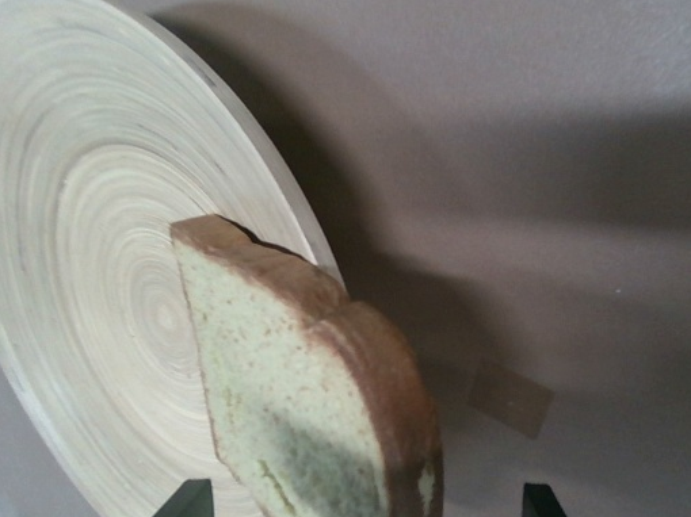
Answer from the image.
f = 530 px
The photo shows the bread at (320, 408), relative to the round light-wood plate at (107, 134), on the right.
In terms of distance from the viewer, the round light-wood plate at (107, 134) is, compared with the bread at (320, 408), farther.
